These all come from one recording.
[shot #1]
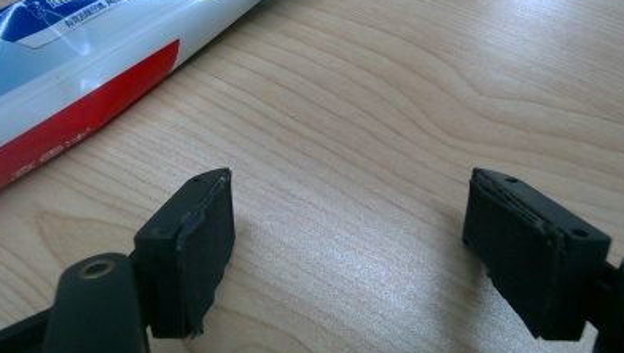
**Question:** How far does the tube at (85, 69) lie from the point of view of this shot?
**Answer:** 11.4 cm from the camera.

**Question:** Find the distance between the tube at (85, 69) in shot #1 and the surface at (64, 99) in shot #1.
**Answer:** That's roughly 1.2 cm.

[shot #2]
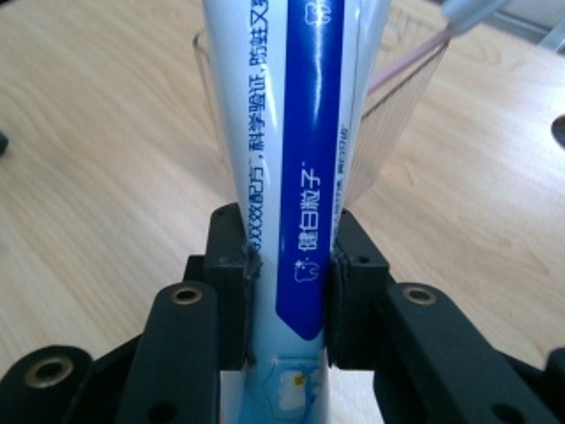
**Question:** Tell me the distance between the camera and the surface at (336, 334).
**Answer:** That's 8.0 cm.

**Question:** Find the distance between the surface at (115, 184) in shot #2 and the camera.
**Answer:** Close to 28.9 cm.

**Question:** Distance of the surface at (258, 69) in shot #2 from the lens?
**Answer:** Maybe 6.9 cm.

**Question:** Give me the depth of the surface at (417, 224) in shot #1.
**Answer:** Approximately 10.8 cm.

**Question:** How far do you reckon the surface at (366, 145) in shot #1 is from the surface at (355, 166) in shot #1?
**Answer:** I get 0.9 cm.

